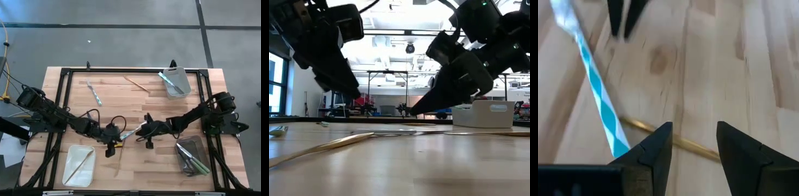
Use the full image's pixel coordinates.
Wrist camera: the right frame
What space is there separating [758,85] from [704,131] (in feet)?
0.329

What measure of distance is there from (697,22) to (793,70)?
156mm

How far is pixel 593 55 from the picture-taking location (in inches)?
7.05

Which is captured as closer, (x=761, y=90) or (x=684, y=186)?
(x=684, y=186)

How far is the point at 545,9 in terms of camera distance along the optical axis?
7.29 inches

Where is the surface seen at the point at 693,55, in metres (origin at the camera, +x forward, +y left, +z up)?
(0.209, -0.030, 0.051)

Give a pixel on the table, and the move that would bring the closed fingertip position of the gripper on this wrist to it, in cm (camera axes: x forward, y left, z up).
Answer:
[761, 82], offset (11.2, -10.3, 4.1)

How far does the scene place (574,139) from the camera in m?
0.147

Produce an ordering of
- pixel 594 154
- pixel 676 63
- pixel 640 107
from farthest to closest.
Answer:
pixel 676 63
pixel 640 107
pixel 594 154

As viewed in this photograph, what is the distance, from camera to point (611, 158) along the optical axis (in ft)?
0.486

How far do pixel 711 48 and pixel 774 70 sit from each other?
0.097 meters

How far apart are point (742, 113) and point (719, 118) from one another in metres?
0.031

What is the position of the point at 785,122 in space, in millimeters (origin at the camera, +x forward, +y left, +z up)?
(205, -144, -30)

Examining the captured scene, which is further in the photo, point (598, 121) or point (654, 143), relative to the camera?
point (598, 121)

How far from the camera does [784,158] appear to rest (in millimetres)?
60

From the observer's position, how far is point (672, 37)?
8.33 inches

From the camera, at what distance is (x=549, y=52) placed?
6.66 inches

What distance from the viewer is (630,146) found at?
0.155 metres
